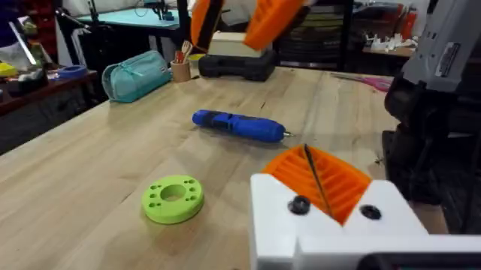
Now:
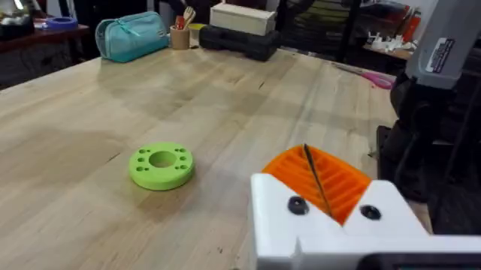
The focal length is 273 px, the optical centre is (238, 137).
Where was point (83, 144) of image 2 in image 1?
[98, 187]
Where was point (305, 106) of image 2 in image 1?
[308, 121]
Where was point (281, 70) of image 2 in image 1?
[281, 87]
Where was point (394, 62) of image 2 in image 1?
[396, 61]
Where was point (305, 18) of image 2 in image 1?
[301, 31]
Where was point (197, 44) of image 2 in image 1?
[197, 74]
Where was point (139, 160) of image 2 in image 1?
[151, 196]
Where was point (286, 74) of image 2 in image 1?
[286, 91]
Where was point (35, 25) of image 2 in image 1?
[48, 76]
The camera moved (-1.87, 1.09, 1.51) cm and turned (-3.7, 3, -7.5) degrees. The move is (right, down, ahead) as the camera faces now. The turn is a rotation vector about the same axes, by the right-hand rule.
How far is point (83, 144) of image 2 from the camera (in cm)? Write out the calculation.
Match in image 1: (98, 187)
Lens distortion: small
With the camera's turn undone = (98, 187) rotated by (3.7, -3, 7.5) degrees = (76, 150)
Shift in x = 76 - 83 = -7 px, too small to triangulate
Depth by eye: about 43.1 cm
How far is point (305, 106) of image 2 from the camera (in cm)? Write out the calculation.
Match in image 1: (308, 121)
Lens distortion: small
With the camera's turn undone = (308, 121) rotated by (3.7, -3, 7.5) degrees = (296, 112)
Shift in x = 296 - 305 = -9 px, too small to triangulate
Depth by eye: about 62.0 cm
